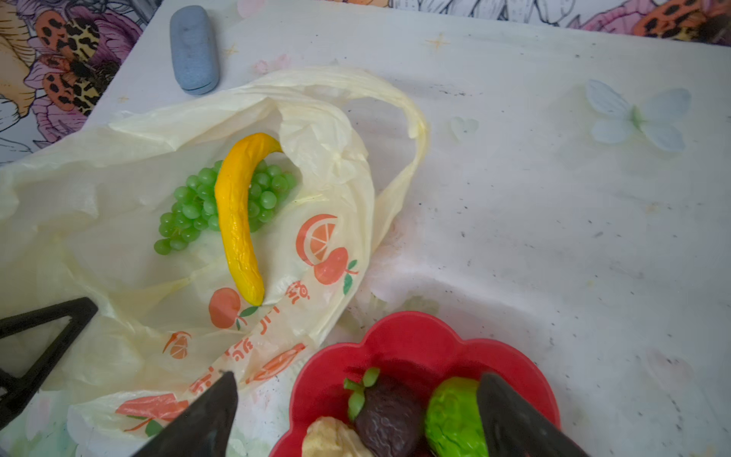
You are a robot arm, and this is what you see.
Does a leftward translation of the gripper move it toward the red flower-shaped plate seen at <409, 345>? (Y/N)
N
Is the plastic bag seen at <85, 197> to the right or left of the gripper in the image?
left
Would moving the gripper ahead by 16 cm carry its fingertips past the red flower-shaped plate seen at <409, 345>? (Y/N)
Y
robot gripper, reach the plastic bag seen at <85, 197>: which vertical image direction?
up
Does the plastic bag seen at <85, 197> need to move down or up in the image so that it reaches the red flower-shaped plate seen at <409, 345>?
down
